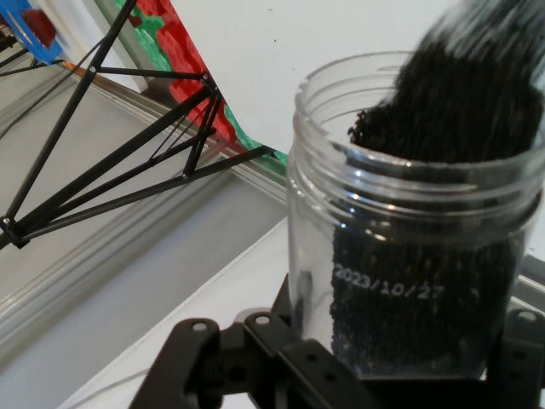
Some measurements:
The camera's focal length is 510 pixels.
estimated depth of point [278, 129] = 29 in
estimated depth of point [48, 71] = 104 in
estimated depth of point [1, 37] = 117 in
estimated depth of point [17, 164] = 73 in
estimated depth of point [185, 204] = 45 in
estimated depth of point [332, 31] = 18 in
lens-to-point [371, 14] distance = 16 in
point [185, 204] / point [17, 164] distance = 41 in
